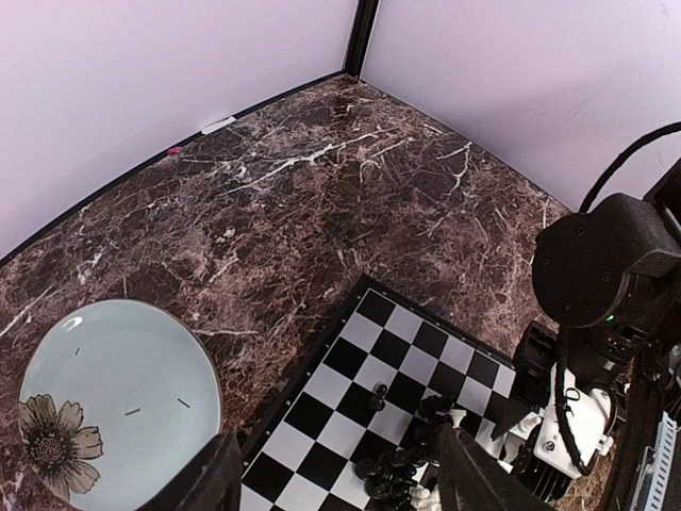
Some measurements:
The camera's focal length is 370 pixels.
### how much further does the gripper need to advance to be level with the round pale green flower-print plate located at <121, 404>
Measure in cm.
12.6 centimeters

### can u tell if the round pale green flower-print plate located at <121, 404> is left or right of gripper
left

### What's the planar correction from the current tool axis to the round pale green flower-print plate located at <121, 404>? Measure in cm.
left by 18.5 centimeters and down by 13.7 centimeters

